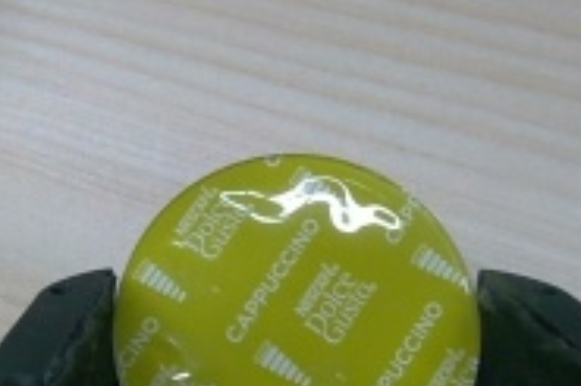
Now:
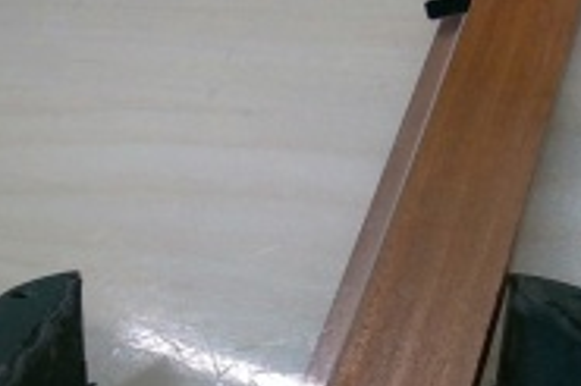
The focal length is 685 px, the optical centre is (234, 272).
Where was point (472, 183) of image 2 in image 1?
out of view
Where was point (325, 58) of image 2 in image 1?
out of view
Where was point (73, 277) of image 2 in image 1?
on the gripper
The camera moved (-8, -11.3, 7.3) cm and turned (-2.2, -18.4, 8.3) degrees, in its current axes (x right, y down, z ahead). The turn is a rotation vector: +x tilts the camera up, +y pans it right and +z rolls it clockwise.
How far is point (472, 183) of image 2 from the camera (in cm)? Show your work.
Same point in image 1: out of view, so can't triangulate
Depth by eye ~ 10.2 cm
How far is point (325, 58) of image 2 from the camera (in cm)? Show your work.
Same point in image 1: out of view, so can't triangulate
Depth by eye ~ 16.5 cm
